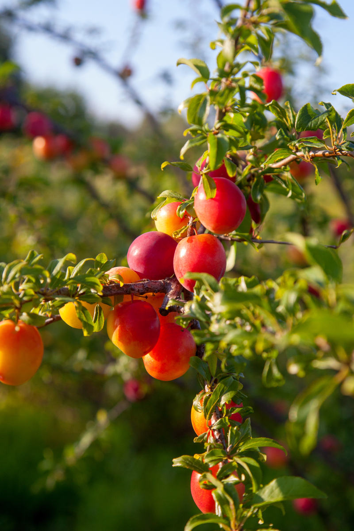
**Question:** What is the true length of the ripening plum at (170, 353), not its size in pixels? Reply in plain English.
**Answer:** Best guess, 3.5 cm.

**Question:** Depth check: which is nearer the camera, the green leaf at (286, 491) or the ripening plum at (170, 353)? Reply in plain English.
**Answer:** The green leaf sits closer.

